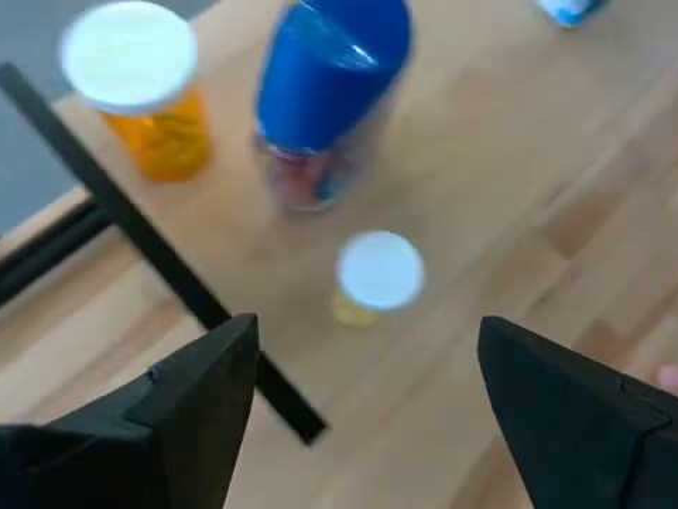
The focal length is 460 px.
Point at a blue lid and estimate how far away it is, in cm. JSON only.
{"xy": [338, 54], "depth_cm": 14.1}
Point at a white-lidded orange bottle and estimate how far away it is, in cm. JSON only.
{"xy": [127, 44], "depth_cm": 16.0}
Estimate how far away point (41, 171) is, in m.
1.25
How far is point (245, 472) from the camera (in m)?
0.32
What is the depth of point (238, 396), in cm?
8.9
